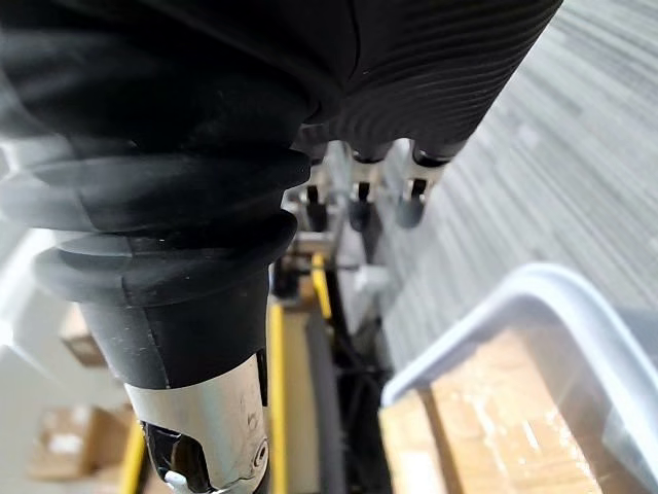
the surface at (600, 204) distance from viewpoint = 62.3 cm.
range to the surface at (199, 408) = 6.8 cm.
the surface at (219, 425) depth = 7.2 cm.
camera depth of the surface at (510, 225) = 82.9 cm.
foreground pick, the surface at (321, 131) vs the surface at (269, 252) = The surface at (269, 252).
